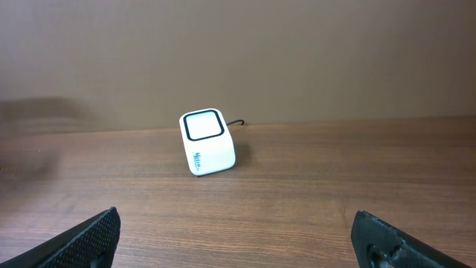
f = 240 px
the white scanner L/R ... left
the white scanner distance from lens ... 44.2 cm
